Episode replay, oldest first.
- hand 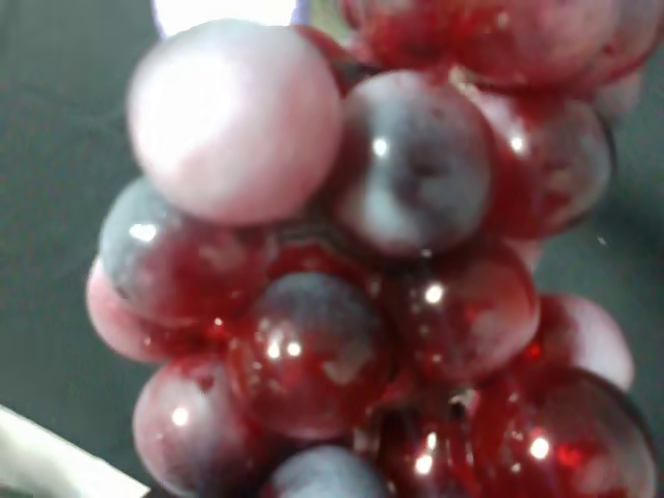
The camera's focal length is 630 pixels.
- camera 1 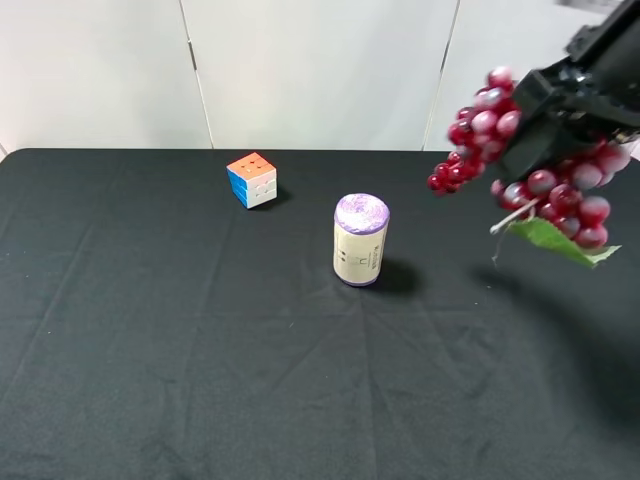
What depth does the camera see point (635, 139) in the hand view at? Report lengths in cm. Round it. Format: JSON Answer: {"value_cm": 34}
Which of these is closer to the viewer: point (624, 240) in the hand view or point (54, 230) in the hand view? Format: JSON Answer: {"value": "point (624, 240) in the hand view"}
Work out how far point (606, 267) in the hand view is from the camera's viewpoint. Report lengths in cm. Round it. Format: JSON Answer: {"value_cm": 34}
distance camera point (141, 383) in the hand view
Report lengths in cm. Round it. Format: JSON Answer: {"value_cm": 41}
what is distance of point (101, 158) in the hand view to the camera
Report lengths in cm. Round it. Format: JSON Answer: {"value_cm": 41}
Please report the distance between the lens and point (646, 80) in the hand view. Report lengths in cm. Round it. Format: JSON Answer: {"value_cm": 33}
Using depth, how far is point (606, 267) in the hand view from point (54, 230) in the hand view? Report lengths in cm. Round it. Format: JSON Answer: {"value_cm": 34}
